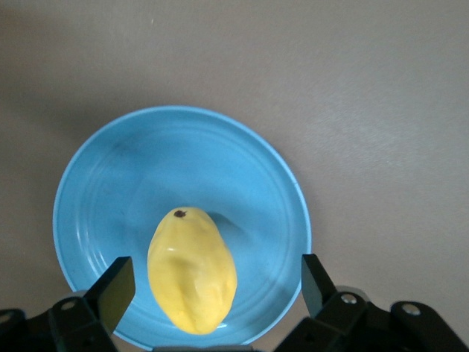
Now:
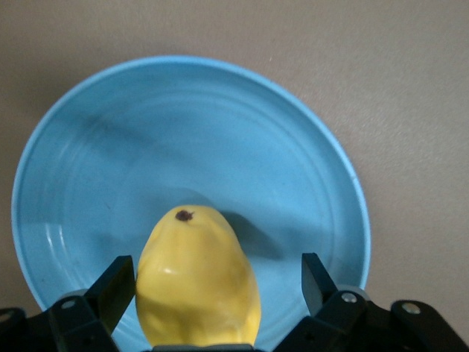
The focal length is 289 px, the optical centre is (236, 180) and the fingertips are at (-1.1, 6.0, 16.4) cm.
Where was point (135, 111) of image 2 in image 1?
[142, 142]
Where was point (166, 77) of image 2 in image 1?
[164, 119]
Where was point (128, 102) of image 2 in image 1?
[137, 136]
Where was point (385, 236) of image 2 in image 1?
[326, 226]
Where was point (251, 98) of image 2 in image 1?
[225, 130]
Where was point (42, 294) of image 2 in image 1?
[73, 279]
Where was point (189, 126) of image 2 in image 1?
[181, 151]
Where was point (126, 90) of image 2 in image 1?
[136, 128]
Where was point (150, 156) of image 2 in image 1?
[154, 172]
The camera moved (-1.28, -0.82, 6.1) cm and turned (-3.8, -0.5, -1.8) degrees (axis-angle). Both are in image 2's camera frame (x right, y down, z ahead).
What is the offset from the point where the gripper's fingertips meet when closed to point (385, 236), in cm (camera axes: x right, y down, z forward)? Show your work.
Match in image 1: (326, 226)
Lens distortion: small
With the camera's turn undone = (326, 226) rotated by (3.8, 0.5, 1.8) degrees = (327, 209)
Shift in x = 327 - 385 = -58 px
Pixels from centre = 327 - 236 = 91 px
Depth = (focal length * move right - pixels from centre * move ahead) / shift = (289 * (-1.28) - 91 * 6.1) / (-58) = (-369.92 - 555.1) / (-58) = -925.02 / (-58) = 15.9 cm
Right of the camera = (x - centre x) * depth / focal length = (385 - 236) * 15.9 / 289 = 8.2 cm
Down from the camera = (y - centre y) * depth / focal length = (236 - 180) * 15.9 / 289 = 3.1 cm
Offset = (right, down, depth) - fingertips = (8.2, 3.1, 15.9) - (-1.1, 6.0, 16.4) = (9.3, -2.9, -0.5) cm
Between the fingers? no
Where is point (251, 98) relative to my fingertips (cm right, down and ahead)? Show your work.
Match in image 1: (225, 130)
Lens distortion: small
With the camera's turn undone = (225, 130) rotated by (3.8, 0.5, 1.8) degrees = (229, 110)
Shift in x = 229 - 251 = -22 px
Pixels from centre = 229 - 236 = -7 px
Depth = (focal length * move right - pixels from centre * move ahead) / shift = (289 * (-1.28) - (-7) * 6.1) / (-22) = (-369.92 - (-42.7)) / (-22) = -327.22 / (-22) = 14.9 cm
Right of the camera = (x - centre x) * depth / focal length = (251 - 236) * 14.9 / 289 = 0.8 cm
Down from the camera = (y - centre y) * depth / focal length = (98 - 180) * 14.9 / 289 = -4.2 cm
Offset = (right, down, depth) - fingertips = (0.8, -4.2, 14.9) - (-1.1, 6.0, 16.4) = (1.9, -10.2, -1.5) cm
Between the fingers? no
